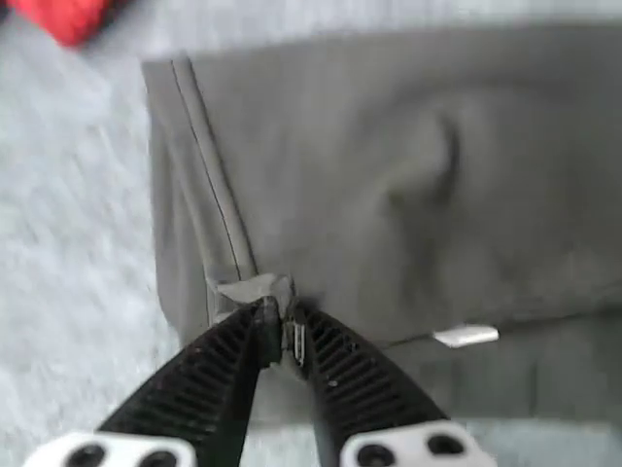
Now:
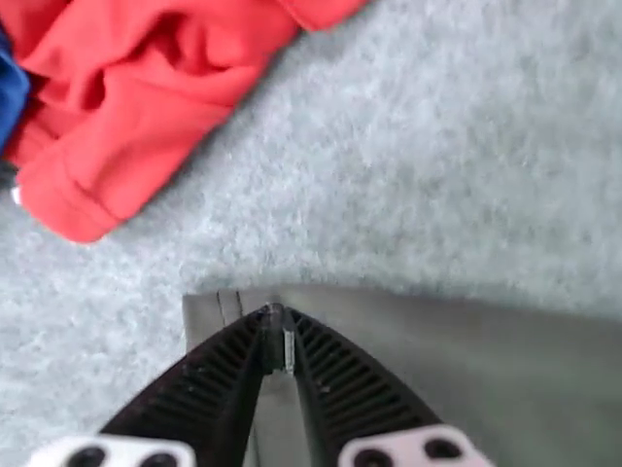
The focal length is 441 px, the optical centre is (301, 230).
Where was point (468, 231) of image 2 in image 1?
out of view
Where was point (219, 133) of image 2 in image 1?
out of view
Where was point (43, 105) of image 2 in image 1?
out of view
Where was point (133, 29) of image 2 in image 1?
out of view
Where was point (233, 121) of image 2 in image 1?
out of view
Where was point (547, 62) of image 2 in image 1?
out of view
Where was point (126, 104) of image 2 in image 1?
out of view
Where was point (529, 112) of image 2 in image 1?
out of view
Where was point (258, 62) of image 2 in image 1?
out of view
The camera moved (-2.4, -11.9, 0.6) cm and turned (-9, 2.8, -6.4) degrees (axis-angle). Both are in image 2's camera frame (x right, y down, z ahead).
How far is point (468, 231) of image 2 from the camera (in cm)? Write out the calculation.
In image 1: out of view, so can't triangulate
Depth ≈ 14.8 cm
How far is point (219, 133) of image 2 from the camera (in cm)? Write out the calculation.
In image 1: out of view, so can't triangulate
Depth ≈ 13.9 cm
